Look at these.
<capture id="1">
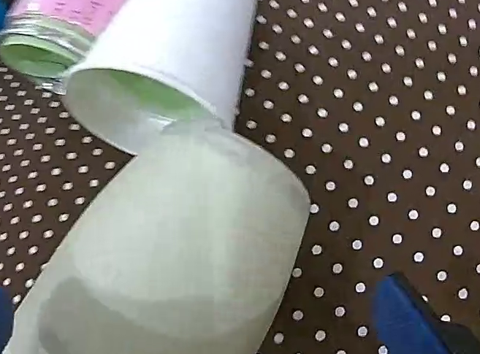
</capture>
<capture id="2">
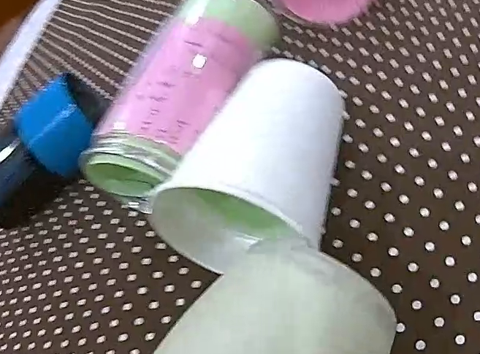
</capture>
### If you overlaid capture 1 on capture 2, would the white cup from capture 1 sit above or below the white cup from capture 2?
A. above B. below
A

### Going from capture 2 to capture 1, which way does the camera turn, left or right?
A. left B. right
B

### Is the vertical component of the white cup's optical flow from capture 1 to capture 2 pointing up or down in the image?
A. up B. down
B

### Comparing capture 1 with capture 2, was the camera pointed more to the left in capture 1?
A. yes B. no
B

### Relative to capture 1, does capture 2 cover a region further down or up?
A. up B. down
A

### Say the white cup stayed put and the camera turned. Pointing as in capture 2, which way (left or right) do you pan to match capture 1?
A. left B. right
B

